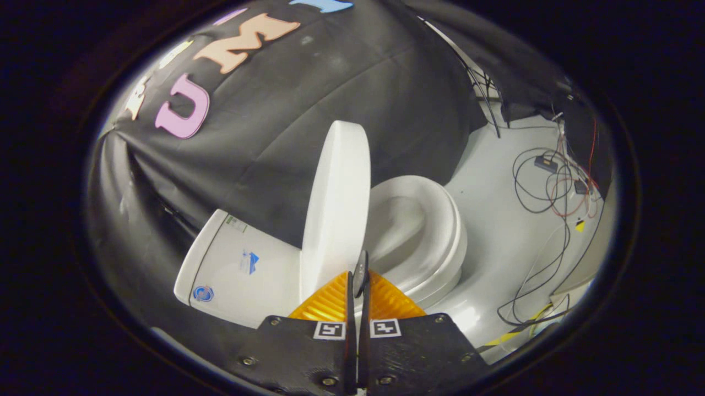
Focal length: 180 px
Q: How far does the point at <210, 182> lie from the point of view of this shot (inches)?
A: 24.2 in
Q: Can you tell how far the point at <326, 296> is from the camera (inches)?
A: 3.9 in
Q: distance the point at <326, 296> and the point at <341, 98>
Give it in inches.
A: 27.3 in
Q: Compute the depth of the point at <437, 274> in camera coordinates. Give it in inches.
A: 10.9 in
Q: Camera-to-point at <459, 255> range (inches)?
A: 11.6 in
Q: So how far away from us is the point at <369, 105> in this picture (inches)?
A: 23.0 in
